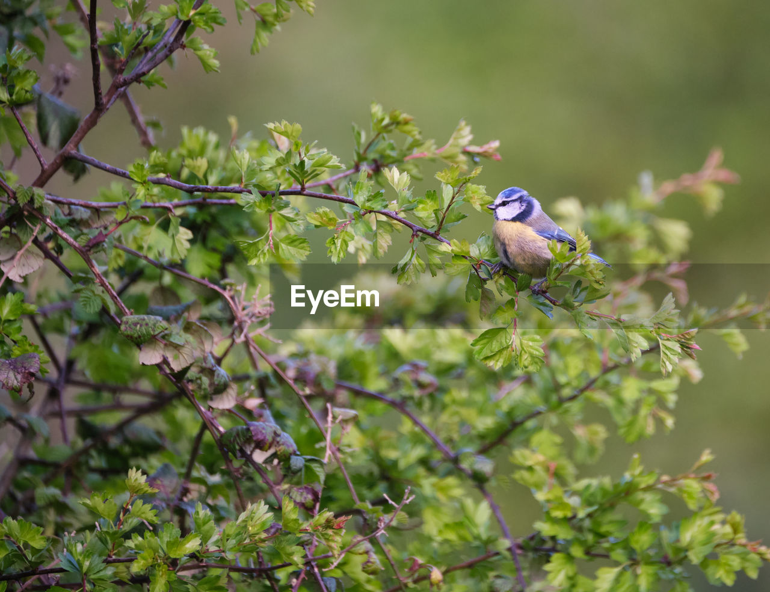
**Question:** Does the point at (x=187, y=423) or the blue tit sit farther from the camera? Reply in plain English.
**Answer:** The point at (x=187, y=423).

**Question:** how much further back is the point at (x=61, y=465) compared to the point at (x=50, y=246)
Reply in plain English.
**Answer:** Just about 12.6 cm.

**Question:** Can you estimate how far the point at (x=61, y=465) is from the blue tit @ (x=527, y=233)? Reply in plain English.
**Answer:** It comes to 48.1 cm.

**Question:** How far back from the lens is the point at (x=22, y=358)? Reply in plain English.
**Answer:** Roughly 75.2 cm from the viewpoint.

